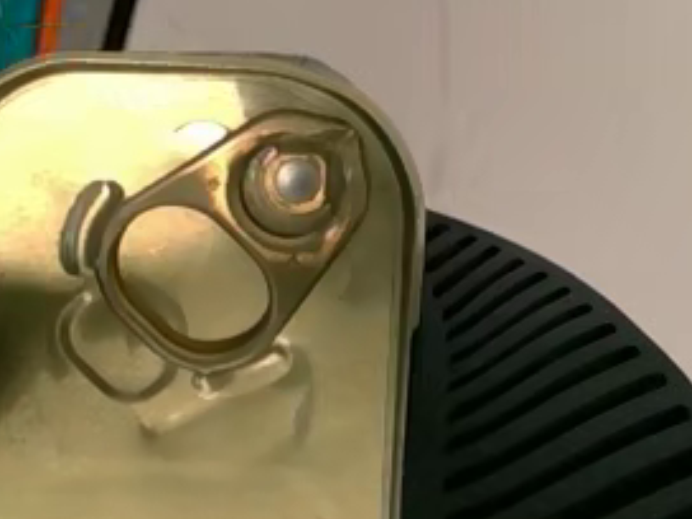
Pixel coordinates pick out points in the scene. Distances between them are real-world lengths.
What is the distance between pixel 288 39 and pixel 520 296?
281mm

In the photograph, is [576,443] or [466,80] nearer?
[576,443]

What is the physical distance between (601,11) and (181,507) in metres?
0.37

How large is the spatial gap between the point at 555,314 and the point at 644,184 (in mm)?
335

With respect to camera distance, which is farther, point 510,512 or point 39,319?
point 39,319

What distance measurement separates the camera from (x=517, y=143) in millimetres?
406

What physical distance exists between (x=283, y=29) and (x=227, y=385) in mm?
285

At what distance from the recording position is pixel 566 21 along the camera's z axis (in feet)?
1.39

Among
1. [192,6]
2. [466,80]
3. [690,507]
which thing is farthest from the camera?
[466,80]

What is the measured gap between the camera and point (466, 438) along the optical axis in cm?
9.4

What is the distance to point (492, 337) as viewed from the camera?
0.11 metres

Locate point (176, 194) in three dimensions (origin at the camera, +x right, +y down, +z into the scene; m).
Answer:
(-0.018, -0.007, 0.104)

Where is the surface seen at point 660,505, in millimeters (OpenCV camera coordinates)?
(26, 20, 85)

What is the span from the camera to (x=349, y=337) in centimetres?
10.9

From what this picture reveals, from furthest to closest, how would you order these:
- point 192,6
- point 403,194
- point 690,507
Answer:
point 192,6, point 403,194, point 690,507

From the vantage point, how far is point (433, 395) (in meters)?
0.10

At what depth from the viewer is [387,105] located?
38.7 cm

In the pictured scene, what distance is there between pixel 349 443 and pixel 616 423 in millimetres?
30

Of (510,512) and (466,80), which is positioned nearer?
(510,512)

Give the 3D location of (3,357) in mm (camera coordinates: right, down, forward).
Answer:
(-38, 11, 108)

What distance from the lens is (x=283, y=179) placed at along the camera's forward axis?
105mm

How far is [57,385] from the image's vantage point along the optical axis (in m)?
0.11

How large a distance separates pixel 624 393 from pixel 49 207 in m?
0.06
